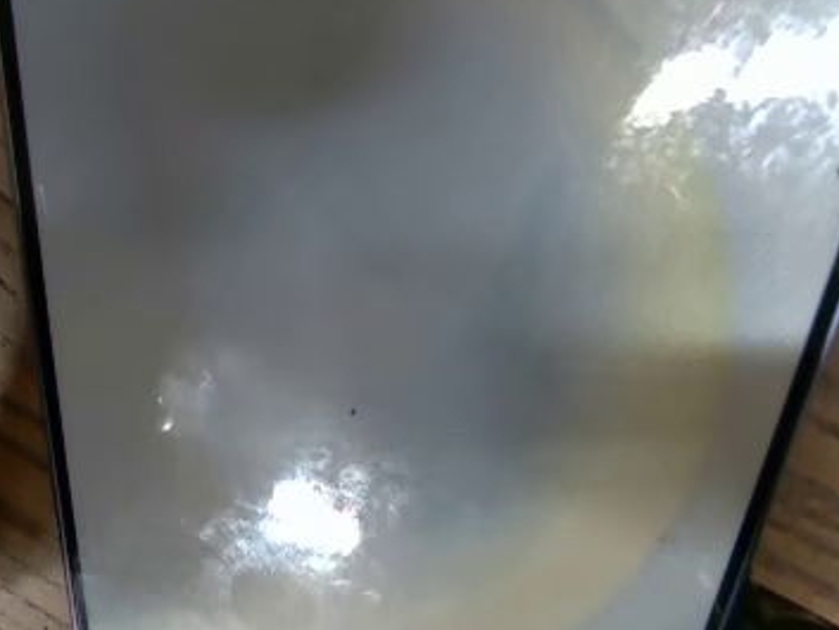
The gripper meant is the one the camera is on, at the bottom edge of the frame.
For alignment with the slim rectangular smartphone, would you move the gripper left or right? right
For the gripper to line up with the slim rectangular smartphone, what vertical move in the tool frame is needed, in centimeters? 5.5 cm up
